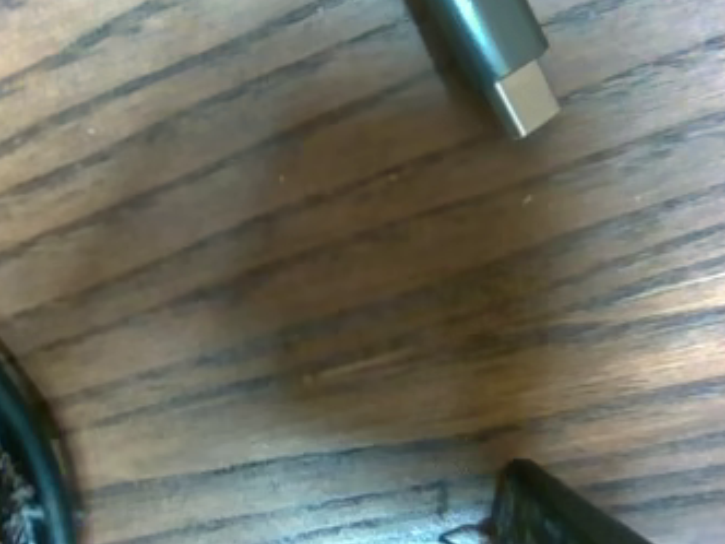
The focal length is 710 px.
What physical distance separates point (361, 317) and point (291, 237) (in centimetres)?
1.4

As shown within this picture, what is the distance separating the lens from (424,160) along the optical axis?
0.298 feet

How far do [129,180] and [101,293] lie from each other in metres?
0.017

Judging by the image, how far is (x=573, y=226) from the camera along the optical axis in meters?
0.092

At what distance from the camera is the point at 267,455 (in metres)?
0.102

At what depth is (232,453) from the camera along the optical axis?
10.2 cm

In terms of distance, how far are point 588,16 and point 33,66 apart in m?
0.071

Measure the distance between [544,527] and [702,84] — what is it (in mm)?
55

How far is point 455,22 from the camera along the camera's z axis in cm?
8.2

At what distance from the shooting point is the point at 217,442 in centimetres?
10.2

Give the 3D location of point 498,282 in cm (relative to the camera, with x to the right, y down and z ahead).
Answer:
(1.7, 0.1, 9.5)

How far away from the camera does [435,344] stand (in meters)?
0.097

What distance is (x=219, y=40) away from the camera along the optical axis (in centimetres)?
8.8

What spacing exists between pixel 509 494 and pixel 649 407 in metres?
0.021

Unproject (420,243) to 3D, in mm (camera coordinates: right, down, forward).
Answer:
(7, -4, 94)

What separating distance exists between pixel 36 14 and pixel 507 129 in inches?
2.47

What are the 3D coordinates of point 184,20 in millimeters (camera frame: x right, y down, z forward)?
(-23, -32, 87)

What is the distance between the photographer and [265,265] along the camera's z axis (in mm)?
95
